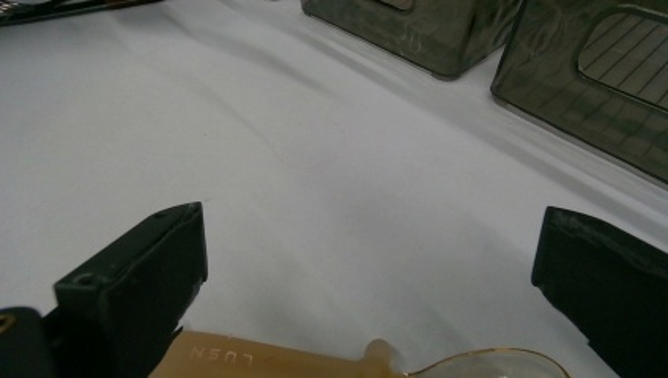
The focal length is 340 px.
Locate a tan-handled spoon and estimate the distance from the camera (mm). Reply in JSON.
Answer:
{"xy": [331, 363], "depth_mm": 110}

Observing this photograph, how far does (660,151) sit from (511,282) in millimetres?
92

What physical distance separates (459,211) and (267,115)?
0.118 meters

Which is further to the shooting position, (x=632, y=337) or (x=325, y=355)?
(x=325, y=355)

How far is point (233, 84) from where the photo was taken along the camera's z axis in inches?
8.68

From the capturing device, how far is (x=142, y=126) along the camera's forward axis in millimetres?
200

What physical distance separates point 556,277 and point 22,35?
15.81 inches

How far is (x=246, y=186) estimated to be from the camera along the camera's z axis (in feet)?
0.542

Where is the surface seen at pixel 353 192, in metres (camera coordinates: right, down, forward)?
(0.009, 0.002, 0.159)

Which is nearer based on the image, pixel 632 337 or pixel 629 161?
pixel 632 337

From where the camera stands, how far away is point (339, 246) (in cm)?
14.2

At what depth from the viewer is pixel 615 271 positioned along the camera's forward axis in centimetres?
6.4

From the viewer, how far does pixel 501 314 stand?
4.73 inches

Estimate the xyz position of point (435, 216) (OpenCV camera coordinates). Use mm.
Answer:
(44, 12, 147)

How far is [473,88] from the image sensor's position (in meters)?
0.201

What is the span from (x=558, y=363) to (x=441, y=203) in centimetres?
6.9

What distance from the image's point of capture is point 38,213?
16.3 cm

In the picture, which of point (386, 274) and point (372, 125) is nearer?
point (386, 274)
